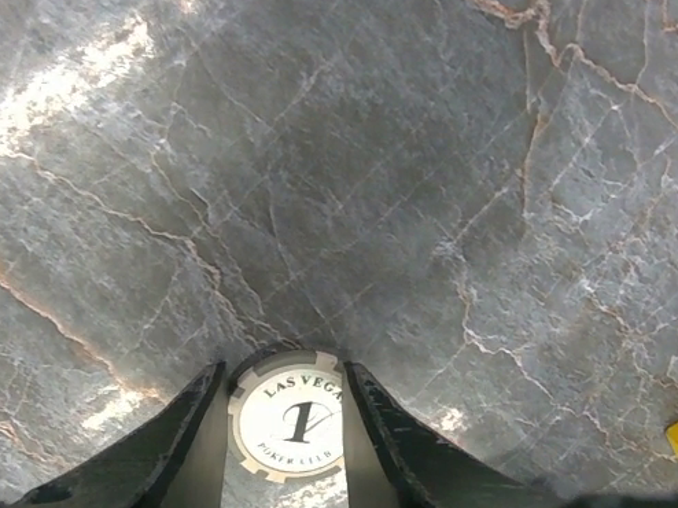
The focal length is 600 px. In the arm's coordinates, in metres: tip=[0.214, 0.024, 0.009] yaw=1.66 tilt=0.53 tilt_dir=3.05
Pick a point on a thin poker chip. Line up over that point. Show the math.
Thin poker chip: pixel (288, 391)
Going straight down, the gripper lands at: (284, 379)
Gap right in the picture ≈ 0.001 m
Gap up in the picture ≈ -0.003 m
Picture right, in the arm's axes = (cos(yaw), sin(yaw)) = (cos(1.66), sin(1.66)) = (-0.089, 0.996)
Picture up, in the arm's axes = (-sin(yaw), cos(yaw)) = (-0.996, -0.089)
Move = gap right × picture right + gap up × picture up = 0.001 × (-0.089, 0.996) + (-0.003) × (-0.996, -0.089) = (0.003, 0.001) m
Goal = tip + move = (0.214, 0.024) + (0.003, 0.001) = (0.217, 0.025) m
Length of the move = √(0.003² + 0.001²) = 0.003 m
Lined up before the move (within 0.02 m)? 0.003 < 0.02, so yes
